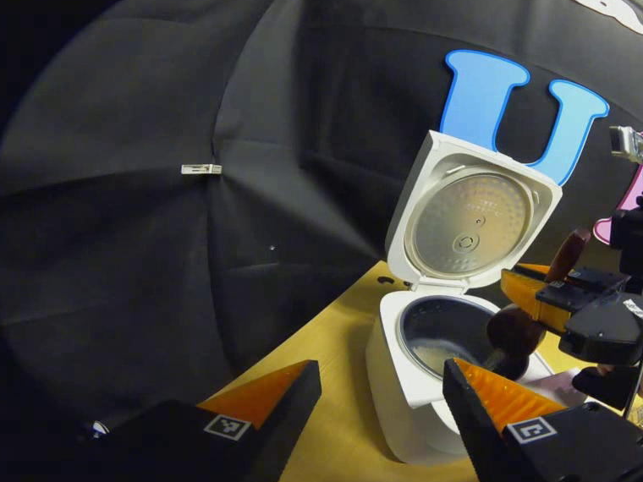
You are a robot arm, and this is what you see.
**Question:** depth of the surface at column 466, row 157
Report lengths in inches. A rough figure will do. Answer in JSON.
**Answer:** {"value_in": 11}

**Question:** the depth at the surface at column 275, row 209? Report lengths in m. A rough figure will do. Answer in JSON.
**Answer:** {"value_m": 0.69}

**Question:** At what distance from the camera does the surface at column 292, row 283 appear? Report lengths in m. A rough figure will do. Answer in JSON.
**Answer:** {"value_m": 0.81}

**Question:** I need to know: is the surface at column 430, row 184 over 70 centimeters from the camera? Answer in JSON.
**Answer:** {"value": false}

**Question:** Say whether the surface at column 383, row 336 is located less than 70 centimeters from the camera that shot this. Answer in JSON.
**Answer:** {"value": true}

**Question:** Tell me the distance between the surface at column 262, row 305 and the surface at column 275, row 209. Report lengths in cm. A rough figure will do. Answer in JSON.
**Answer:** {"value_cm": 33}

